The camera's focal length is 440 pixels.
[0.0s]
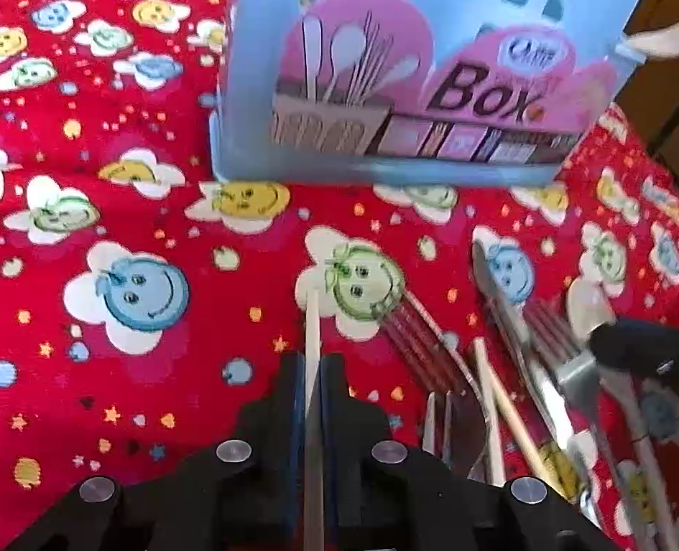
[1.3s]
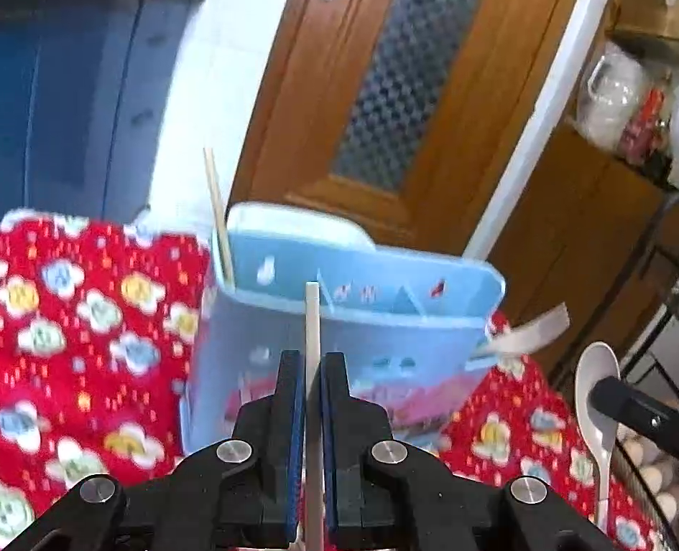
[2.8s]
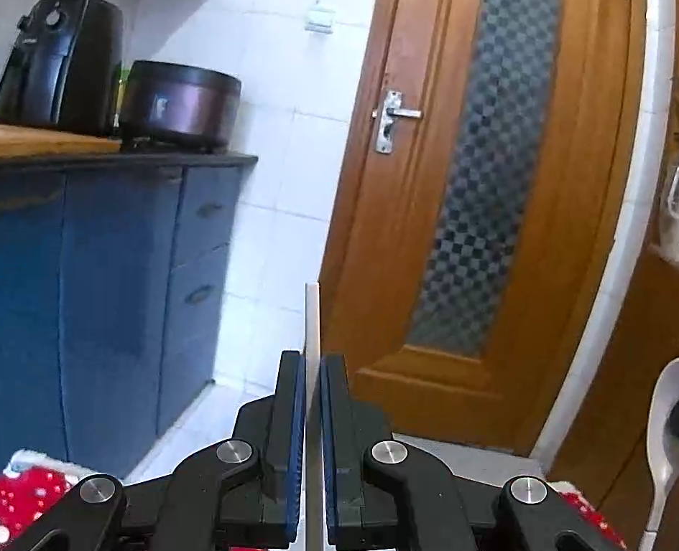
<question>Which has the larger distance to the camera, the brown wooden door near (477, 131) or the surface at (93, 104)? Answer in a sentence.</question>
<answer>For the brown wooden door near (477, 131) versus the surface at (93, 104), the deeper object is the brown wooden door near (477, 131).</answer>
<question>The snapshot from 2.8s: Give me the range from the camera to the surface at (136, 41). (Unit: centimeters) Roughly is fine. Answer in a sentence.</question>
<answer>The distance from the camera to the surface at (136, 41) comes out to 122 centimetres.</answer>
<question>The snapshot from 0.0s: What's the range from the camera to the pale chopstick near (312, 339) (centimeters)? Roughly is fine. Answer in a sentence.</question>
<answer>The pale chopstick near (312, 339) appears at a camera distance of 14 centimetres.</answer>
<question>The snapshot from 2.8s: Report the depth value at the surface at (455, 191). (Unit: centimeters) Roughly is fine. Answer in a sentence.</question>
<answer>The estimated depth of the surface at (455, 191) from the camera is 123 centimetres.</answer>
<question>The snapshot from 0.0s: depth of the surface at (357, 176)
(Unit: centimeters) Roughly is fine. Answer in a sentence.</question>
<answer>The surface at (357, 176) appears at a camera distance of 18 centimetres.</answer>
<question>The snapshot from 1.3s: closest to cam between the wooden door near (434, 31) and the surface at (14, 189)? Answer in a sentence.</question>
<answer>Measured from the camera, the closer of the wooden door near (434, 31) and the surface at (14, 189) is the surface at (14, 189).</answer>
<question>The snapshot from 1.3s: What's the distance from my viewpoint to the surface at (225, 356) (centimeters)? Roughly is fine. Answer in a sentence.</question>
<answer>The distance between the lens and the surface at (225, 356) is 21 centimetres.</answer>
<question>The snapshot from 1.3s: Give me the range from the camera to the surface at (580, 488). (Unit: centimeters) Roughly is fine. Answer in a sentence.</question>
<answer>The distance from the camera to the surface at (580, 488) is 32 centimetres.</answer>
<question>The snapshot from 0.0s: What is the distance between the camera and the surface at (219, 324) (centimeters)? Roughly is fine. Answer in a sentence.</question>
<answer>The surface at (219, 324) has a depth from the camera of 13 centimetres.</answer>
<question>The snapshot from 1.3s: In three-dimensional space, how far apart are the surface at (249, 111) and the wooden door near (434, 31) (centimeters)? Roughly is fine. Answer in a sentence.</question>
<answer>In the real scene, the surface at (249, 111) and the wooden door near (434, 31) are separated by 65 centimetres, point to point.</answer>
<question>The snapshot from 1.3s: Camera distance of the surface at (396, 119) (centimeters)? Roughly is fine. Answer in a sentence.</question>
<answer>The camera is separated from the surface at (396, 119) by 136 centimetres.</answer>
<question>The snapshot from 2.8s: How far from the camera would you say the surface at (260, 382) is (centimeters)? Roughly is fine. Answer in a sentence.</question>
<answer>The camera is separated from the surface at (260, 382) by 148 centimetres.</answer>
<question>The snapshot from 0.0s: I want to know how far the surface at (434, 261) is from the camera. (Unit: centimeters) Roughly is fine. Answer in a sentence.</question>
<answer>The distance between the lens and the surface at (434, 261) is 17 centimetres.</answer>
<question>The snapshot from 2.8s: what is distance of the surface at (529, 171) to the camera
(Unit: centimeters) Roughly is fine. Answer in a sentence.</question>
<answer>The camera is separated from the surface at (529, 171) by 119 centimetres.</answer>
